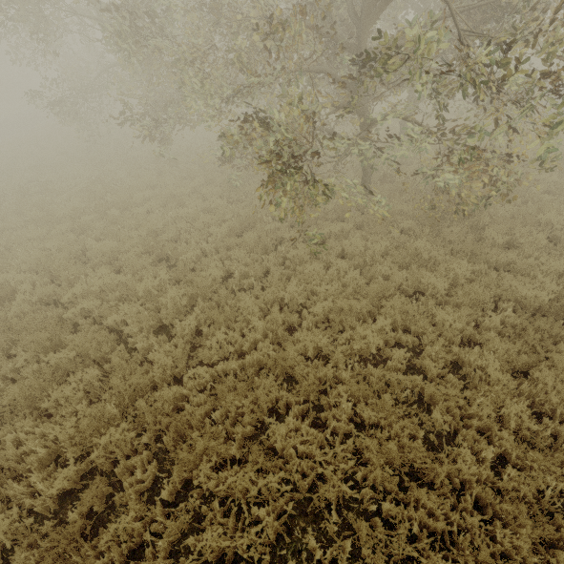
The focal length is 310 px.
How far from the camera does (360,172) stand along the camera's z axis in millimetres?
11128

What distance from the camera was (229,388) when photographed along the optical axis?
544cm

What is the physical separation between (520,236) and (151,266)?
987cm

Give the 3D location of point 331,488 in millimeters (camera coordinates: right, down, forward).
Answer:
(663, 2749, 4066)

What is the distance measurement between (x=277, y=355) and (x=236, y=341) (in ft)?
4.09

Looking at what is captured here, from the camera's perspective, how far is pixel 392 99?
2045 cm

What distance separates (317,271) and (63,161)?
1644 cm

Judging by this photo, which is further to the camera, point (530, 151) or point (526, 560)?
point (530, 151)

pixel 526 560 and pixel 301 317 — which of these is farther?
pixel 301 317

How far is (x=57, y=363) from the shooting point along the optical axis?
20.2ft

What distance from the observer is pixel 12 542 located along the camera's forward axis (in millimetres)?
4056

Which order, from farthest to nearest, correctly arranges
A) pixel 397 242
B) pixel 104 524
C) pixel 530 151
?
1. pixel 530 151
2. pixel 397 242
3. pixel 104 524

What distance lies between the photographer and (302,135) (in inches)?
237

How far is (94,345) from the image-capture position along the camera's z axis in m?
6.30

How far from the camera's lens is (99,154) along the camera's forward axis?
1654 centimetres

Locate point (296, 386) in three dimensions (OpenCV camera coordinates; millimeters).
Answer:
(259, 1867, 5472)

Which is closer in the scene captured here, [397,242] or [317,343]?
[317,343]

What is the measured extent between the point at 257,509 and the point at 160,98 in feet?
45.6

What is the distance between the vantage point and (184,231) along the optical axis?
10.1 meters

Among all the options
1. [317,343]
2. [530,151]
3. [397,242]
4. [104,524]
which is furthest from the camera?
[530,151]

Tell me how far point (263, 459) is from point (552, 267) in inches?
274

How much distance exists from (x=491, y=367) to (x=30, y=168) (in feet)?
68.1

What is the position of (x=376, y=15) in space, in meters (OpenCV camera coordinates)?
(2.14, -6.02, 6.88)
